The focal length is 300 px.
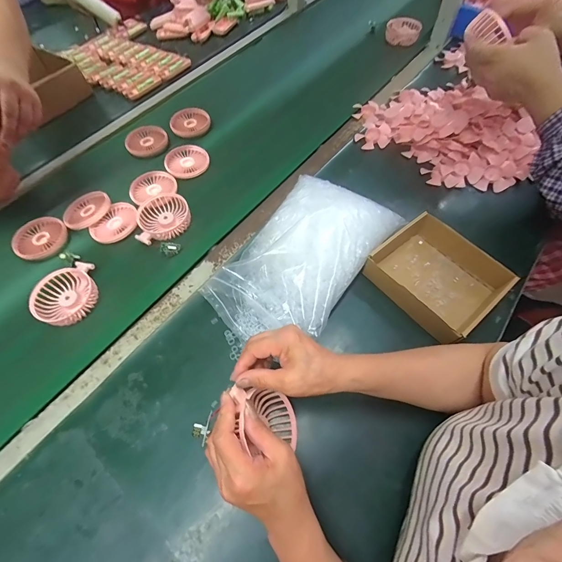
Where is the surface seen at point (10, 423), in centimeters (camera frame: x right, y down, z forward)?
(-37.4, 19.7, 41.9)

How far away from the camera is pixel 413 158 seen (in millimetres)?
617

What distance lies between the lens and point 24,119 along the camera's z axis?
0.512 metres

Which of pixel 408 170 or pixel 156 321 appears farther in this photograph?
pixel 408 170

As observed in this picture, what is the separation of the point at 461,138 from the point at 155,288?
638 mm

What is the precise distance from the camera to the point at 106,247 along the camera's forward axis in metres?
0.529

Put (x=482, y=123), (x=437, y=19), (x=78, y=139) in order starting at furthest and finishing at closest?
1. (x=437, y=19)
2. (x=78, y=139)
3. (x=482, y=123)

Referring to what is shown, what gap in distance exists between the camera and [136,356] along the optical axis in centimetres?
43.0

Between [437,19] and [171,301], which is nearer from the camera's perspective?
[171,301]

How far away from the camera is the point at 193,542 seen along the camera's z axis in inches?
13.04

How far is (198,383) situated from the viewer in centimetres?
41.0

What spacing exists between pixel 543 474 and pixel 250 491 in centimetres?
20.9

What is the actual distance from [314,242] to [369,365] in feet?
0.598

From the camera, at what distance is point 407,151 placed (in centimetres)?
61.6

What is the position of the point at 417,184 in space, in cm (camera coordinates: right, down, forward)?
(26.5, -18.7, 58.8)

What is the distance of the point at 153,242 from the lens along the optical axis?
0.519 m

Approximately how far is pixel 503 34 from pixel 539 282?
17.80 inches

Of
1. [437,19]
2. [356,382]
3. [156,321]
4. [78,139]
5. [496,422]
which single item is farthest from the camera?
[437,19]

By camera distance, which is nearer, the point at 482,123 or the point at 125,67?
the point at 482,123

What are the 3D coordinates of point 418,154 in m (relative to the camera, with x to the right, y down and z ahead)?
(0.281, -0.259, 0.618)

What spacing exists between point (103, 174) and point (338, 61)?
0.659m

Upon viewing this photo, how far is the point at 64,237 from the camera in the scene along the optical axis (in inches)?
21.79

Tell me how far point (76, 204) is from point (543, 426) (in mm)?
707
